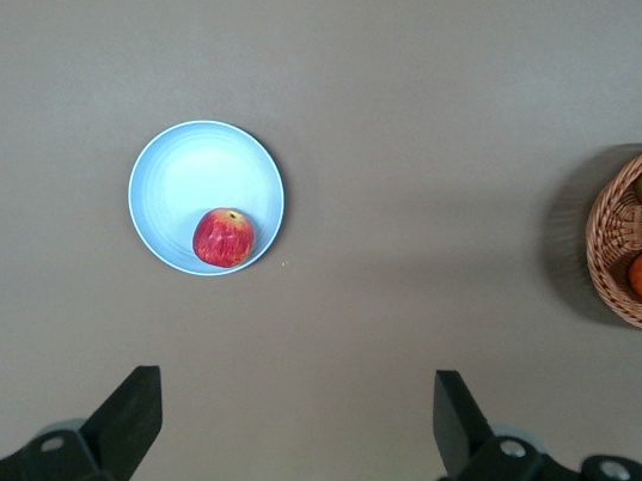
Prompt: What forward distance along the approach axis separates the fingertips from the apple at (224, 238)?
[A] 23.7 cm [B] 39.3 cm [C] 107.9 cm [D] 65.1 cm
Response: [B]

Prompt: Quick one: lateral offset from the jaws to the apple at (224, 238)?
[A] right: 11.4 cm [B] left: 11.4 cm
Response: [B]

